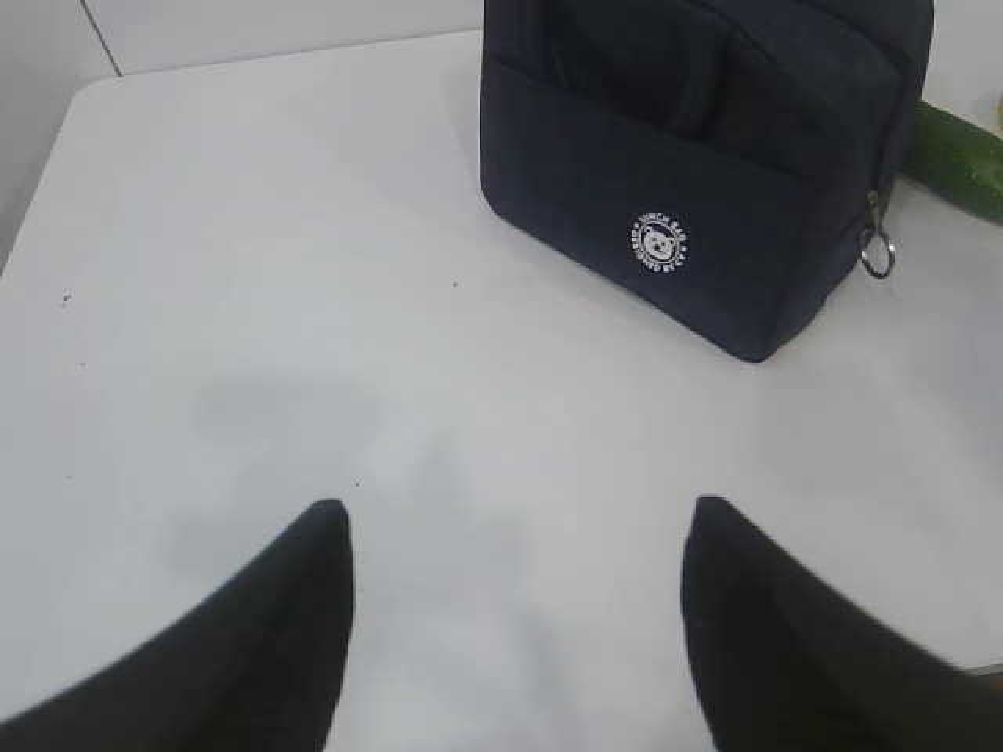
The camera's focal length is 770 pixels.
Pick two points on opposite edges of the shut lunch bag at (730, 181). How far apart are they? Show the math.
Physical size ≈ 23.4 cm
Edges: (480, 181), (892, 181)
Size in the image = 892 - 480 = 412 px
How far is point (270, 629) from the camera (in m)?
0.085
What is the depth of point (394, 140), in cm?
56.0
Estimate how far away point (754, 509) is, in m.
0.370
